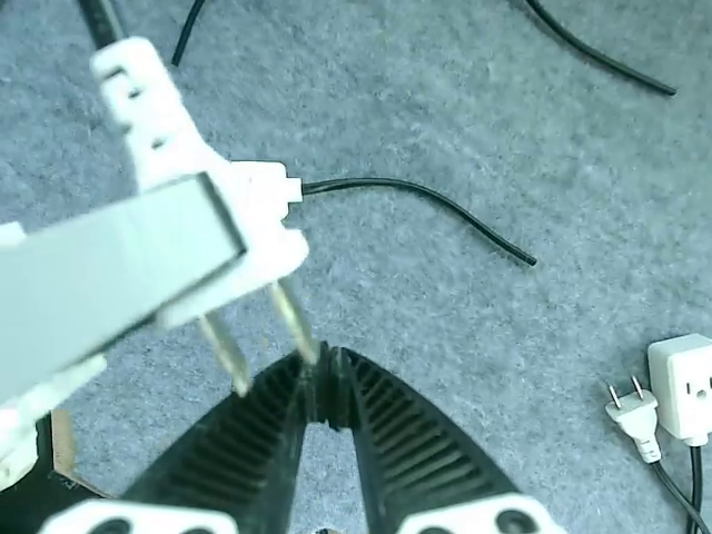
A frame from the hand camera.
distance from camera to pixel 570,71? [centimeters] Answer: 25
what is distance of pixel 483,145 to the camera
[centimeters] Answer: 25
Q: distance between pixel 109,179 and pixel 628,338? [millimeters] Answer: 279
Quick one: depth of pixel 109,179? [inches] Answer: 10
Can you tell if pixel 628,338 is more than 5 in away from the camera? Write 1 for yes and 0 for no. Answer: 1
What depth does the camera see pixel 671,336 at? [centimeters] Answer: 27
